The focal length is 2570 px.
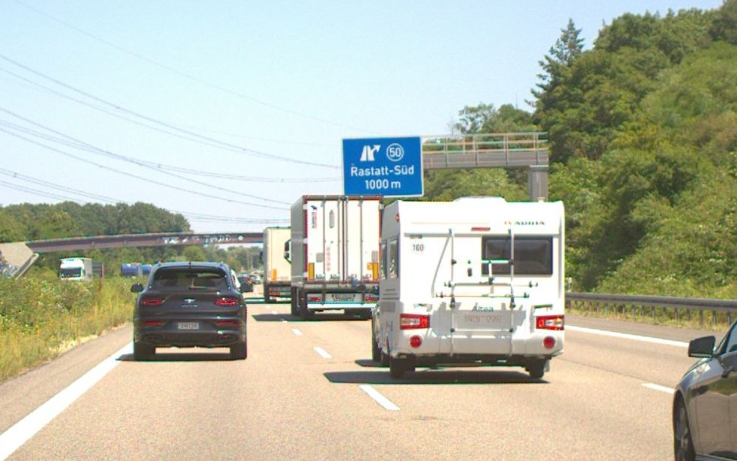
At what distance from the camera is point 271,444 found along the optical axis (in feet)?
73.1

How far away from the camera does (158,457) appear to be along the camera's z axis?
2087cm

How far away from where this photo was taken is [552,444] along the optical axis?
2232 cm

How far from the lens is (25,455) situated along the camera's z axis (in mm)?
21043

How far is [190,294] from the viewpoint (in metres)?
42.9

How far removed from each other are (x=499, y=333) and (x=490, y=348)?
235mm

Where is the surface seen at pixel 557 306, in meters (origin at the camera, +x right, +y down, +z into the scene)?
(2.46, 0.98, 33.55)

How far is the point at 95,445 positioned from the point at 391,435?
9.47 ft

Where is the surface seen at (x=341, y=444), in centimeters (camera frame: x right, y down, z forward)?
(-23, 185, 2236)

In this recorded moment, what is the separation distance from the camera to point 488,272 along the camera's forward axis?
3359 centimetres

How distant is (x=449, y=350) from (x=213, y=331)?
9.96 meters

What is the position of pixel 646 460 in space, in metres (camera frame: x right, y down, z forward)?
(2.18, 1.79, 20.23)

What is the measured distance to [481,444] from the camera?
22334mm

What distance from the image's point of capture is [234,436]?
23511mm

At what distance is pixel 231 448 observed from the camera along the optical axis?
71.8 feet
